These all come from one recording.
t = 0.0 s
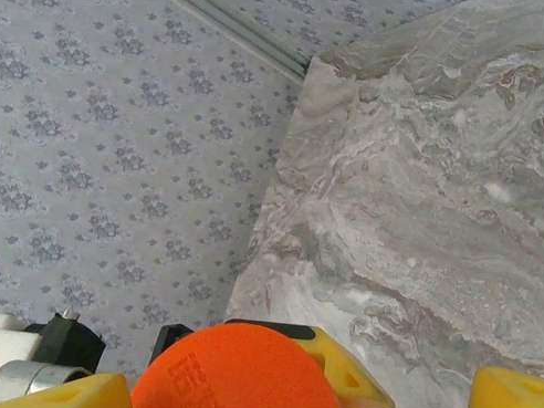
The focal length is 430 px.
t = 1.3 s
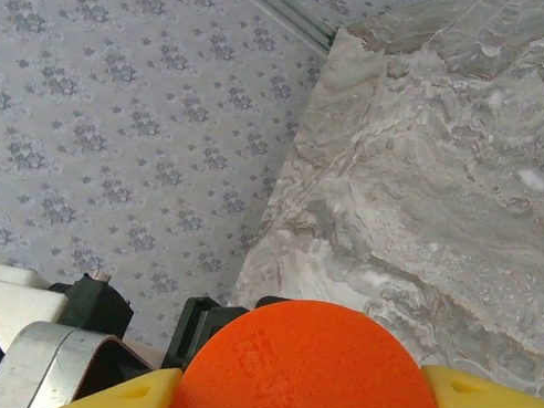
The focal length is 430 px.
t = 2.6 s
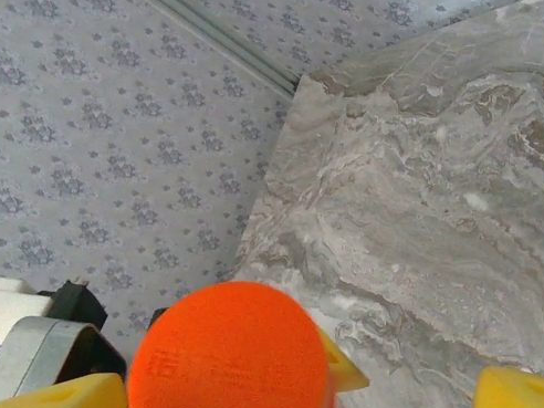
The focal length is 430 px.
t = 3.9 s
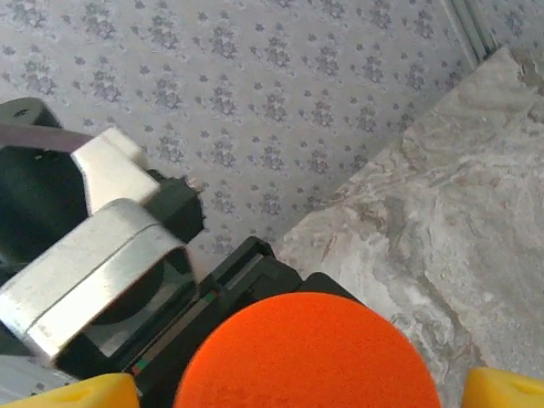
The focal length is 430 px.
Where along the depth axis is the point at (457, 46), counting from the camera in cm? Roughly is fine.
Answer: 77
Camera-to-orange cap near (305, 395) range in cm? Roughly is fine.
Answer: 7
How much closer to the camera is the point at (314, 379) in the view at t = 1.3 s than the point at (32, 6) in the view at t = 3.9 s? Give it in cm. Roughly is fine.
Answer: 53
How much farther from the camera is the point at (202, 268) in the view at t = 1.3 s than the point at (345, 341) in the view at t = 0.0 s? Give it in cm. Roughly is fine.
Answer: 28
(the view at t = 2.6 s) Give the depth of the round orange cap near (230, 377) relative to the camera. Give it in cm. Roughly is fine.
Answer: 10
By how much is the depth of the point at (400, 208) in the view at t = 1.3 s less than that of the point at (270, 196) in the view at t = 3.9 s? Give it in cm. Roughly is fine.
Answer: 29
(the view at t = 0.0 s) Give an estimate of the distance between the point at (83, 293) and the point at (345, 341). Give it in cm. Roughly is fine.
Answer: 43
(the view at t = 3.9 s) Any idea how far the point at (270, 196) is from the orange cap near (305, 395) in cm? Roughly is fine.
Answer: 72
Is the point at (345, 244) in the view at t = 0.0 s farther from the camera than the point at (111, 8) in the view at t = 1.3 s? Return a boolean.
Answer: False
